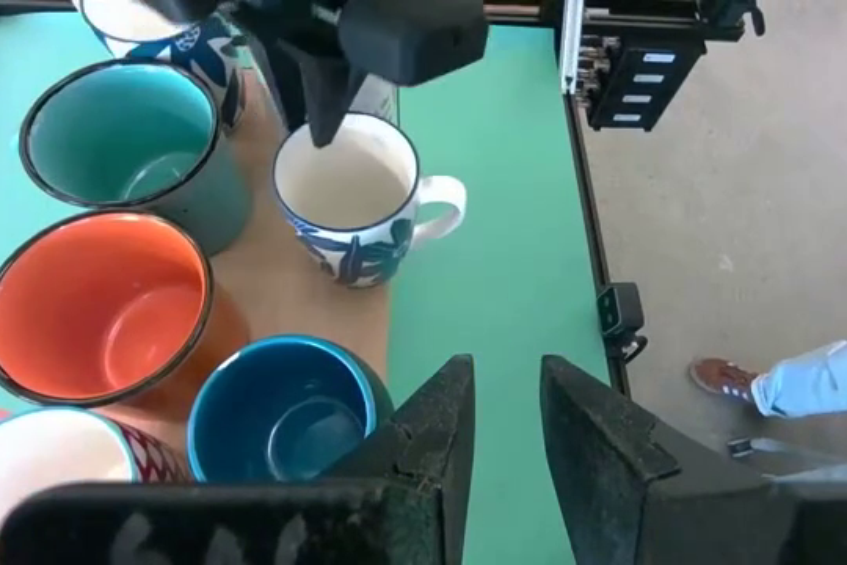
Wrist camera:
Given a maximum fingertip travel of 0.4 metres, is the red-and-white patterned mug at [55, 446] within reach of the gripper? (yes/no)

yes

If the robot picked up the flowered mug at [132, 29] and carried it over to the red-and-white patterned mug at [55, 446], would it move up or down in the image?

down

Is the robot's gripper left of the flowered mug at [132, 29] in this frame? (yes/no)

no

